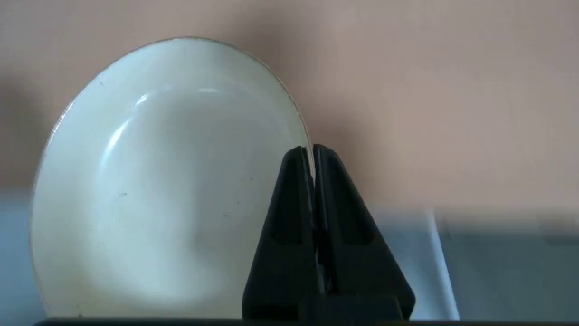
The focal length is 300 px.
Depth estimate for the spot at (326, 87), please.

Looks like 23.6 cm.

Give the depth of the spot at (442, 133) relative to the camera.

The spot at (442, 133) sits about 20.0 cm away.

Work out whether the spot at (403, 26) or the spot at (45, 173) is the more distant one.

The spot at (403, 26), it's more distant.

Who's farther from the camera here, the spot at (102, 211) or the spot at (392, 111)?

The spot at (392, 111) is more distant.

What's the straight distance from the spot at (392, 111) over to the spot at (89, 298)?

Around 21.7 cm, point to point.

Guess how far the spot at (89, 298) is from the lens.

The spot at (89, 298) sits about 15.1 cm away.

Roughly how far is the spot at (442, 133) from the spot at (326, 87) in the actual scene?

Best guess: 9.2 cm.

